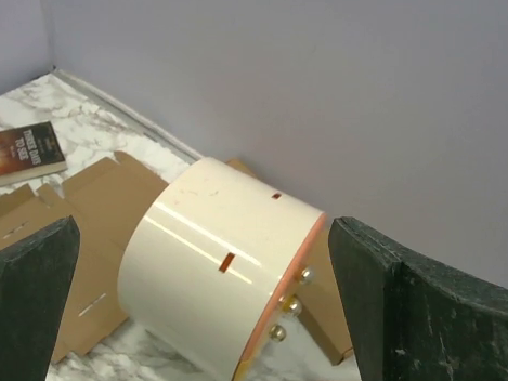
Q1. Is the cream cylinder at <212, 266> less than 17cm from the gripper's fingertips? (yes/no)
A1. no

